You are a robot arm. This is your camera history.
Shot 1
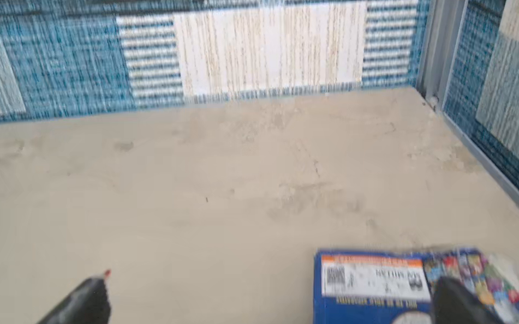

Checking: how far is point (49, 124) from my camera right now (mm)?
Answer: Roughly 463 millimeters
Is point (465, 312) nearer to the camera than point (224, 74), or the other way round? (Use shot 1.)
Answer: Point (465, 312)
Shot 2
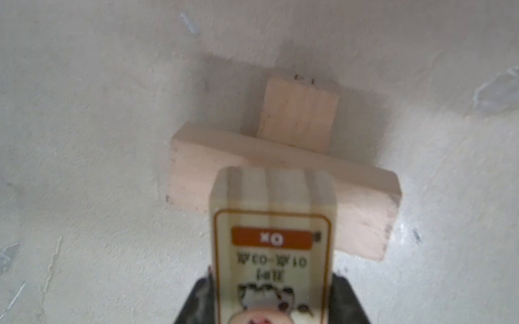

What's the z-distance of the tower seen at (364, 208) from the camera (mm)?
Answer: Roughly 118 millimeters
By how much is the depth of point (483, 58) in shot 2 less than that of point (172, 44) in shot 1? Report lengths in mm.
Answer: 354 millimeters
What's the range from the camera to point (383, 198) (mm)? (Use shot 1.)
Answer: Roughly 347 millimeters
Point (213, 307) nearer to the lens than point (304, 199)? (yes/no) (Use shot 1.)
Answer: Yes
